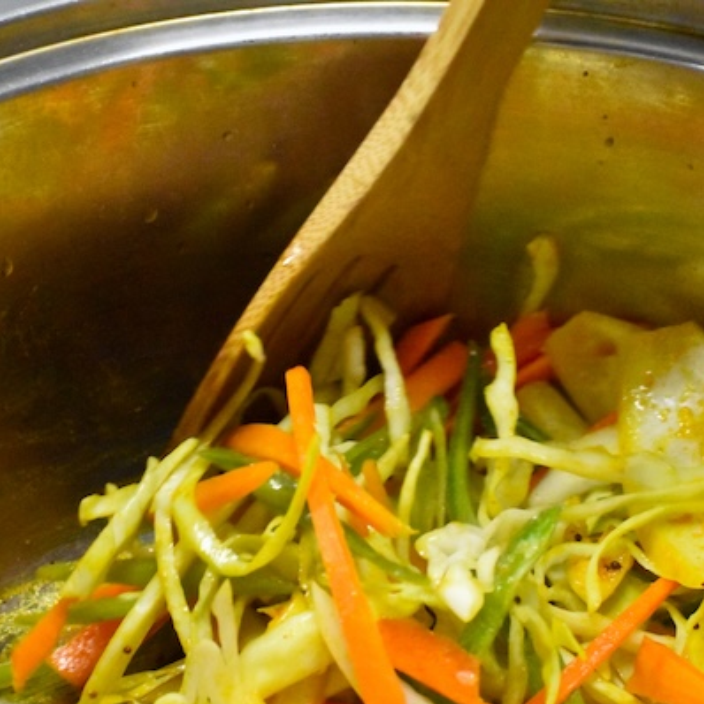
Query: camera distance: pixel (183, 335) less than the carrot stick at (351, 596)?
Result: No.
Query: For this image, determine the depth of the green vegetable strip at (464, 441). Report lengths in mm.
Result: About 358 mm.
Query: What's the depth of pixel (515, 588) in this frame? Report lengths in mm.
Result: About 330 mm.
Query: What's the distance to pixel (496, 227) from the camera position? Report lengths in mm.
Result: About 377 mm.
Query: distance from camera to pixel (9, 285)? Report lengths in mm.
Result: About 358 mm.
